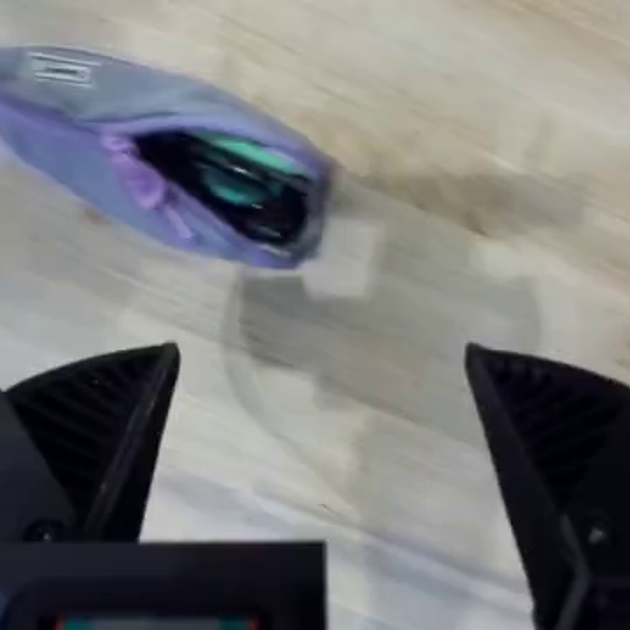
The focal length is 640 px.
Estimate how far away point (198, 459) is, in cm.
45.0
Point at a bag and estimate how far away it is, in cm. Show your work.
Pixel: (186, 165)
Endpoints: (110, 217), (179, 75)
Span in pixels = √((179 - 110)² + (217 - 75)²) = 158 px
Physical span ≈ 9.0 cm
Distance = focal length × physical span / span in pixels = 640 × 9.0 / 158 = 36.5 cm
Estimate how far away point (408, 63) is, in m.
0.417
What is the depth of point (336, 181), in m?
0.426
